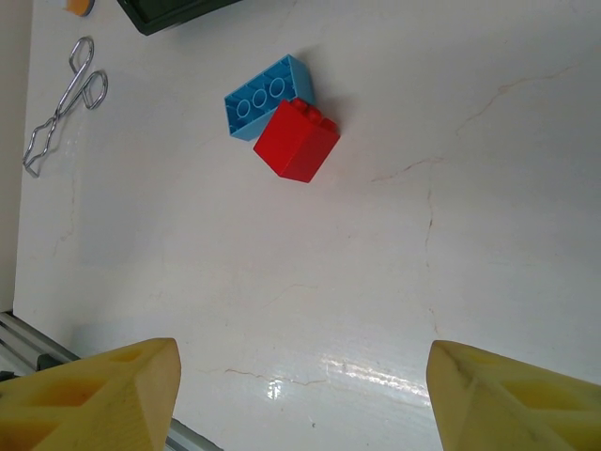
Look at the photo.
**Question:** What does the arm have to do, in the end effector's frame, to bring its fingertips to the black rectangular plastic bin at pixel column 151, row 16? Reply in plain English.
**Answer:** The TCP reaches the black rectangular plastic bin at pixel column 151, row 16 after a tool-frame translation of 5.2 in to the left, 3.6 in up and 11.7 in forward.

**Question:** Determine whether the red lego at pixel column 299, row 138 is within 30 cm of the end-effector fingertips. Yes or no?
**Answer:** yes

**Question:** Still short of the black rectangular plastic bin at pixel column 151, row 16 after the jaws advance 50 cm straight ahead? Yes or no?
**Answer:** no

